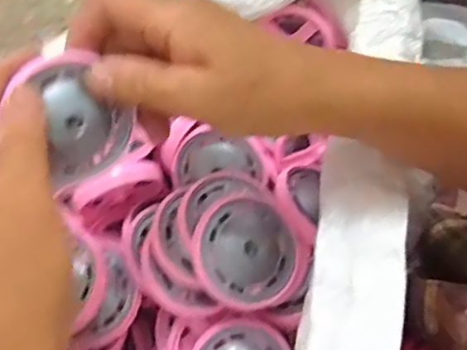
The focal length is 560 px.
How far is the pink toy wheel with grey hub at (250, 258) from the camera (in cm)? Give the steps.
Edge pixels: (247, 190), (247, 312)
Actual size ≈ 7.2 cm
Apparent size = 312 - 190 = 122 px
Distance from the camera = focal length × actual size / apparent size = 560 × 7.2 / 122 = 33.0 cm
